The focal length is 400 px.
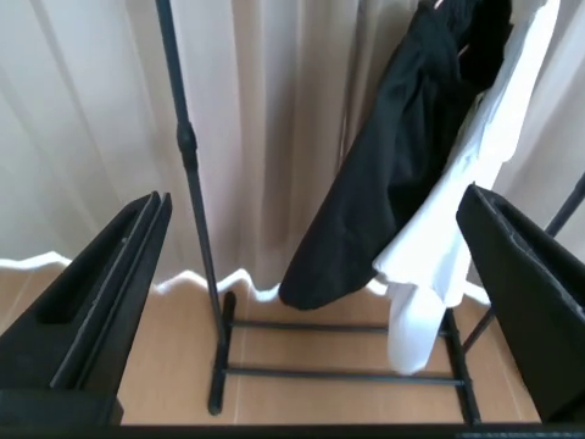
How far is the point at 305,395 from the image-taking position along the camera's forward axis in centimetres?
120.2

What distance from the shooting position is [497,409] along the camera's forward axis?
118.3cm

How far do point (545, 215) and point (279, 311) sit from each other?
34.61 inches

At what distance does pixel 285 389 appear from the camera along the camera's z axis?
4.001 ft

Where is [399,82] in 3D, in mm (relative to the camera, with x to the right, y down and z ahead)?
(131, -169, 489)

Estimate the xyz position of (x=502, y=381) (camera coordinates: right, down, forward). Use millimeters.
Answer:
(659, 508, 1244)

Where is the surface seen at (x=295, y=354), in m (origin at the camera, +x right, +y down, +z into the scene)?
(0.009, 0.440, 1.290)

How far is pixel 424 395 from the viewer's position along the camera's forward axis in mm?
1194

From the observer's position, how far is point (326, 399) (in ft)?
3.90

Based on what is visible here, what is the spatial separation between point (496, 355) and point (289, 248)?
2.514 feet

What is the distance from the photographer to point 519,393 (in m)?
1.22

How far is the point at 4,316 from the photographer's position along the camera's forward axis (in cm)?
134.2

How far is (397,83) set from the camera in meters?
0.49

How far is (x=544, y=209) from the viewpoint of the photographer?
1.08 m
